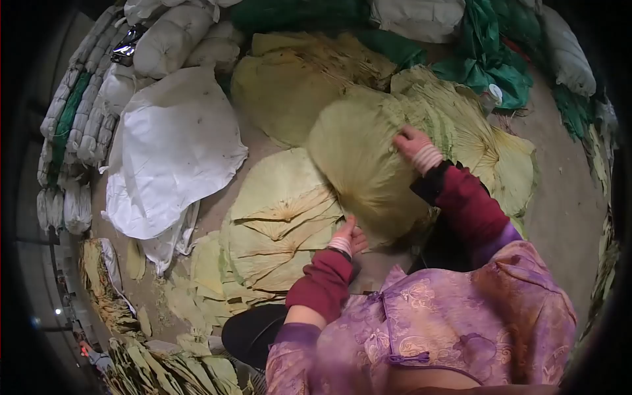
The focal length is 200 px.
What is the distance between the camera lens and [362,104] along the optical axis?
0.460m

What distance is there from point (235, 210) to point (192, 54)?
2.907 ft

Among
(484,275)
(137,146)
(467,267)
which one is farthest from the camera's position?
(137,146)

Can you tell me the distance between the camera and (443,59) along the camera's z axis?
27.62 inches

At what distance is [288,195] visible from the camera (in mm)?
725

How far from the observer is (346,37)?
71.1 centimetres

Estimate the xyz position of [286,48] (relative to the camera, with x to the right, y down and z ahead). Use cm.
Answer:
(-12.4, -55.2, 61.4)

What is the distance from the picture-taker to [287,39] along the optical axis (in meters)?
0.652

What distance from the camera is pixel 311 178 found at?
73.6cm

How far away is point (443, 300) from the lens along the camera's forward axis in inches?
7.74

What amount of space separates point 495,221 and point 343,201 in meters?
0.492

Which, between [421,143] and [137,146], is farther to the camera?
[137,146]

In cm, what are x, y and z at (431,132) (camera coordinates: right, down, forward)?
(29.4, -16.6, 45.8)

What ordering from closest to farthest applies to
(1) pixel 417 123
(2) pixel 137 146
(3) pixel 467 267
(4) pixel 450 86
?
1. (3) pixel 467 267
2. (1) pixel 417 123
3. (4) pixel 450 86
4. (2) pixel 137 146

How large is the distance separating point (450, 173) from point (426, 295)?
221 mm

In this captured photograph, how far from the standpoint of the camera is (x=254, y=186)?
0.767 meters

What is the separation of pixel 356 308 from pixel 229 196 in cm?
74.9

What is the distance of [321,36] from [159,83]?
91.4cm

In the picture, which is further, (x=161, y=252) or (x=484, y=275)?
(x=161, y=252)

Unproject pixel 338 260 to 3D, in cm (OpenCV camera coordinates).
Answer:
(4.1, 14.2, 42.7)

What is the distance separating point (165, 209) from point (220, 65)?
821 millimetres

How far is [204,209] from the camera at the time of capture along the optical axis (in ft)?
2.790

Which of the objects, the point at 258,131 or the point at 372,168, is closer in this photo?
the point at 372,168
